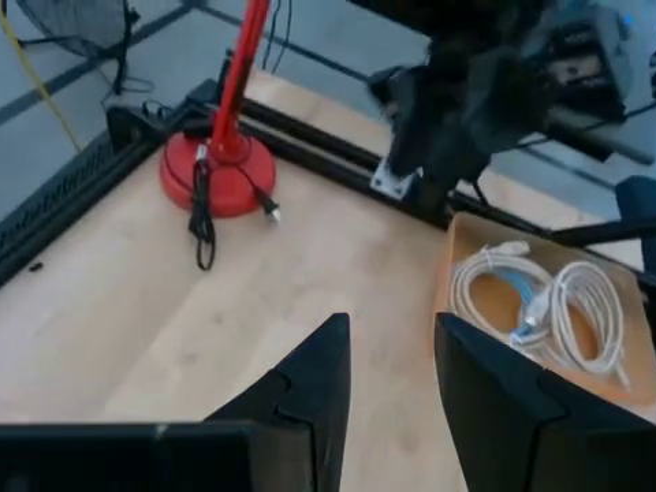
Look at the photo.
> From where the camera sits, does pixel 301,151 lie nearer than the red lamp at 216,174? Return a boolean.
False
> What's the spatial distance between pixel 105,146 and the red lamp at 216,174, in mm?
167 mm
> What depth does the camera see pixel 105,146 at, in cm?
60.4 cm
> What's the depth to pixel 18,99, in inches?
78.4 in
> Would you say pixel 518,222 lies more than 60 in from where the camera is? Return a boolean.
False
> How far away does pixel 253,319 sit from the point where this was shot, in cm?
49.0 cm
